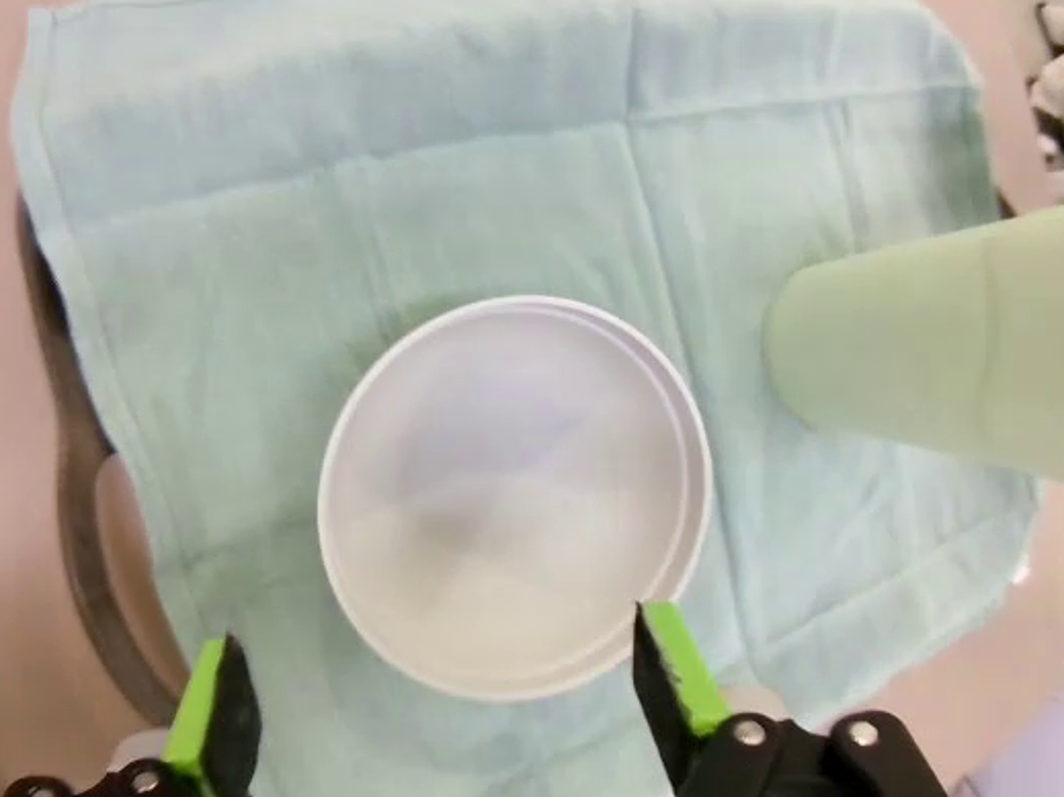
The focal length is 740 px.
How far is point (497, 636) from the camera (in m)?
0.216
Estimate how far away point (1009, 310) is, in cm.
16.0
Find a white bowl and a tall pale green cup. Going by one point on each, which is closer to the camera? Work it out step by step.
White bowl: pixel (517, 470), depth: about 24.1 cm
Tall pale green cup: pixel (1009, 343), depth: about 16.1 cm
Depths: 16.1 < 24.1
Closer to the camera: tall pale green cup
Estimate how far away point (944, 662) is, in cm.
34.7
